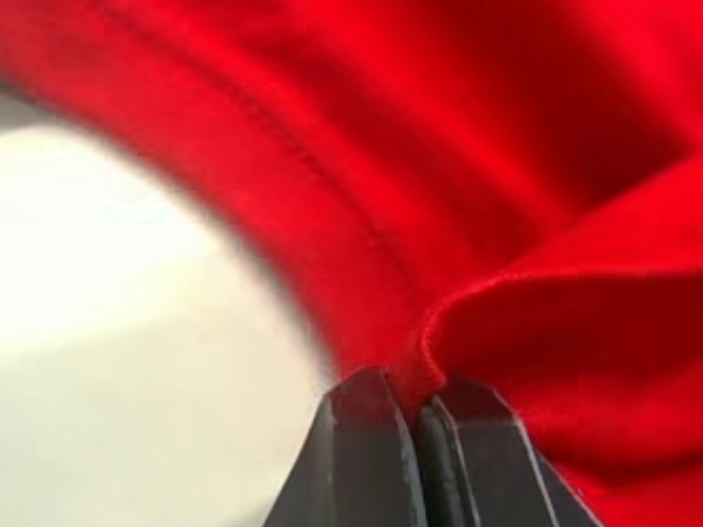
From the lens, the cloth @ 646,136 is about twelve centimetres away.
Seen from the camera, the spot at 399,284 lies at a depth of eleven centimetres.
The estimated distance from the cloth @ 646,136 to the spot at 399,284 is four centimetres.
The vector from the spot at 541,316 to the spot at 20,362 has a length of six centimetres.
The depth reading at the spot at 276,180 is eleven centimetres.
